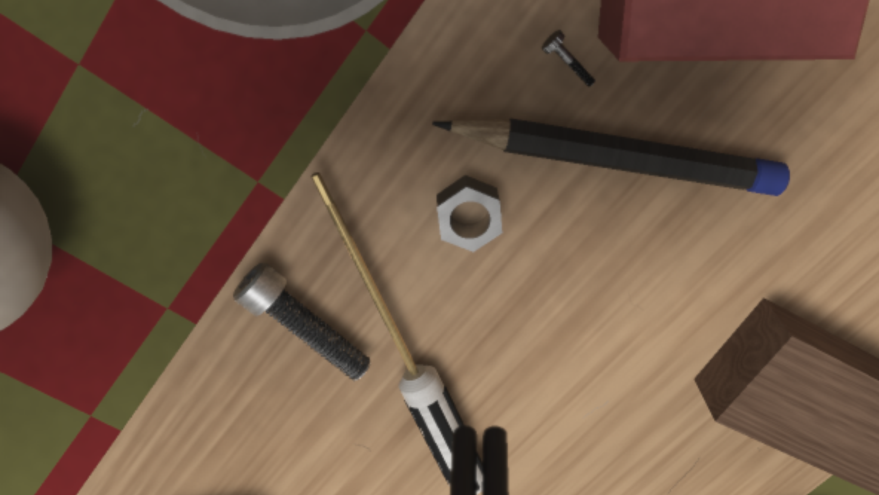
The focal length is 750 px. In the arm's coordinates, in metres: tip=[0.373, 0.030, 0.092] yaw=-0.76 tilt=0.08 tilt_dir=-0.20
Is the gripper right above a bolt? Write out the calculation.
Bolt: at (566, 57)
Where the gripper would land: (457, 196)
Offset right in the image ≈ 0.032 m
Offset up in the image ≈ 0.044 m
Image right, in the arm's axes = (cos(yaw), sin(yaw)) = (cos(-0.76), sin(-0.76)) = (0.725, -0.689)
Image up, in the arm's axes = (-sin(yaw), cos(yaw)) = (0.689, 0.725)
Move = offset right × image right + offset up × image up = 0.032 × (0.725, -0.689) + 0.044 × (0.689, 0.725) = (0.054, 0.010) m
New position = tip + move = (0.373, 0.030) + (0.054, 0.010) = (0.427, 0.040) m
Length of the move = √(0.054² + 0.010²) = 0.055 m
Lined up (within 0.02 m)? 0.055 ≥ 0.02, so no
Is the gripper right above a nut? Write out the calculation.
Nut: at (478, 229)
Where the gripper would land: (457, 196)
Offset right in the image ≈ 0.007 m
Offset up in the image ≈ -0.009 m
Image right, in the arm's axes = (cos(yaw), sin(yaw)) = (cos(-0.76), sin(-0.76)) = (0.725, -0.689)
Image up, in the arm's axes = (-sin(yaw), cos(yaw)) = (0.689, 0.725)
Move = offset right × image right + offset up × image up = 0.007 × (0.725, -0.689) + (-0.009) × (0.689, 0.725) = (-0.001, -0.011) m
New position = tip + move = (0.373, 0.030) + (-0.001, -0.011) = (0.372, 0.019) m
Length of the move = √((-0.001)² + (-0.011)²) = 0.011 m
Lined up (within 0.02 m)? 0.011 < 0.02, so yes
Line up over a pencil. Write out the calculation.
Pencil: at (625, 153)
Where the gripper would land: (457, 196)
Offset right in the image ≈ 0.050 m
Offset up in the image ≈ 0.017 m
Image right, in the arm's axes = (cos(yaw), sin(yaw)) = (cos(-0.76), sin(-0.76)) = (0.725, -0.689)
Image up, in the arm's axes = (-sin(yaw), cos(yaw)) = (0.689, 0.725)
Move = offset right × image right + offset up × image up = 0.050 × (0.725, -0.689) + 0.017 × (0.689, 0.725) = (0.048, -0.022) m
New position = tip + move = (0.373, 0.030) + (0.048, -0.022) = (0.421, 0.008) m
Length of the move = √(0.048² + (-0.022)²) = 0.053 m
Lined up before moving (within 0.02 m)? 0.053 ≥ 0.02, so no
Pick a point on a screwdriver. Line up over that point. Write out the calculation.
Screwdriver: at (416, 378)
Where the gripper would land: (457, 196)
Offset right in the image ≈ -0.015 m
Offset up in the image ≈ -0.063 m
Image right, in the arm's axes = (cos(yaw), sin(yaw)) = (cos(-0.76), sin(-0.76)) = (0.725, -0.689)
Image up, in the arm's axes = (-sin(yaw), cos(yaw)) = (0.689, 0.725)
Move = offset right × image right + offset up × image up = -0.015 × (0.725, -0.689) + (-0.063) × (0.689, 0.725) = (-0.054, -0.035) m
New position = tip + move = (0.373, 0.030) + (-0.054, -0.035) = (0.319, -0.005) m
Length of the move = √((-0.054)² + (-0.035)²) = 0.064 m
Lined up before moving (within 0.02 m)? 0.064 ≥ 0.02, so no
